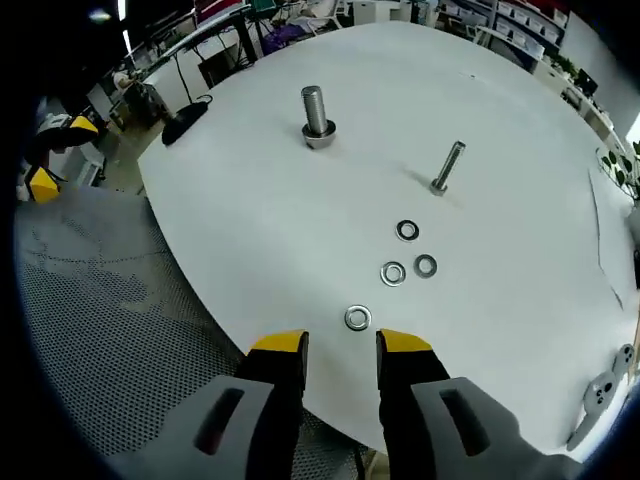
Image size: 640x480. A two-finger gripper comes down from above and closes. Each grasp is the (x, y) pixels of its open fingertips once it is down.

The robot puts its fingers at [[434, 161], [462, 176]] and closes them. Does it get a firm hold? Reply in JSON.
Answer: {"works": true}

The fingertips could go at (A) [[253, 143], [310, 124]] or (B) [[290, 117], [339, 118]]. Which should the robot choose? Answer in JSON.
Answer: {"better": "B", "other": "finger_hits_object"}

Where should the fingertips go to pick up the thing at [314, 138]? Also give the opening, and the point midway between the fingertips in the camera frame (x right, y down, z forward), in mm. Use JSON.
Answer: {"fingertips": [[288, 122], [343, 107]], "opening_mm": 56, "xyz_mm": [-18, -122, 180]}

